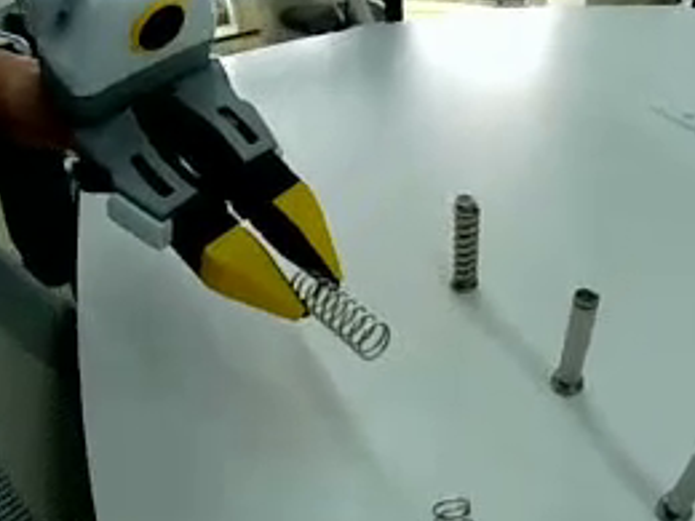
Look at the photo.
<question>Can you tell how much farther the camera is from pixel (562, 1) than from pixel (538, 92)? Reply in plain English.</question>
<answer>Pixel (562, 1) is farther by 290.2 cm.</answer>
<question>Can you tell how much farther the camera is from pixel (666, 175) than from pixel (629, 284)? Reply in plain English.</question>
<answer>Pixel (666, 175) is farther by 10.0 cm.</answer>
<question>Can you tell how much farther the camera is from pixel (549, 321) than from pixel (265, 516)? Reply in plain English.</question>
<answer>Pixel (549, 321) is farther by 7.5 cm.</answer>
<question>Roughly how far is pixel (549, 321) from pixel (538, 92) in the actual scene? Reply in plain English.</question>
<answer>I'd say 36.1 cm.</answer>
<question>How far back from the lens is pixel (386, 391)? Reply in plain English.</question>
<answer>Roughly 27.4 cm.</answer>
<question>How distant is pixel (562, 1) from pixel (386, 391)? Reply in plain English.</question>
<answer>~399.3 cm</answer>
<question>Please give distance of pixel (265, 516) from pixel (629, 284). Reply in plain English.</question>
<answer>Approximately 24.9 cm.</answer>
